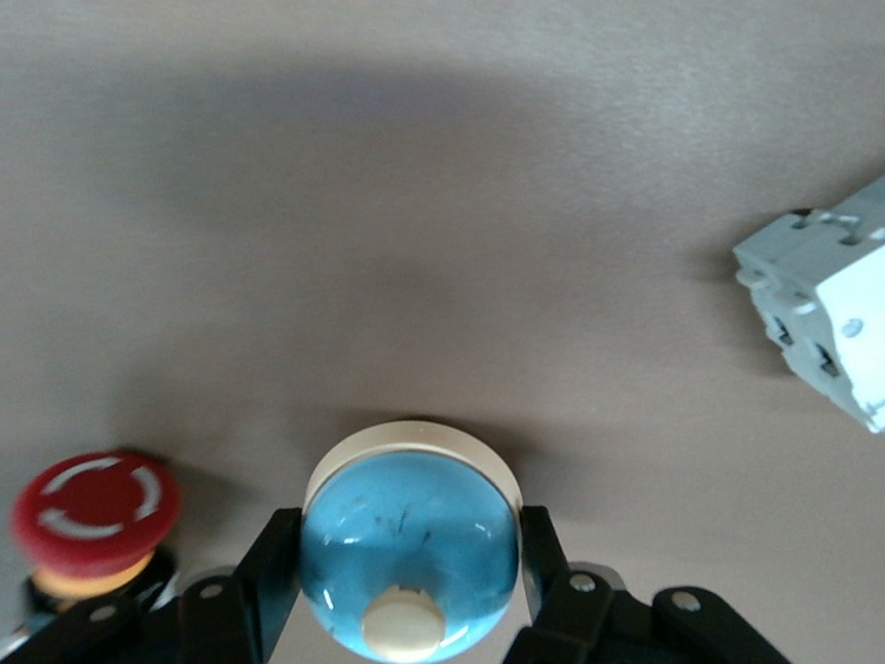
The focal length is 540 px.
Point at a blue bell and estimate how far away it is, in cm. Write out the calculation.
Position in the image: (411, 504)
Opposite edges: (300, 542), (520, 542)
Size in pixels = 520 - 300 = 220 px
Real size ≈ 5.6 cm
Depth = focal length × real size / size in pixels = 540 × 5.6 / 220 = 13.7 cm
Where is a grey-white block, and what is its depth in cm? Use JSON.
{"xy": [830, 313], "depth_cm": 10.5}
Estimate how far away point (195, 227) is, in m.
0.136
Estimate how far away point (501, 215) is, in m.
0.133
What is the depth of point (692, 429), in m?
0.155
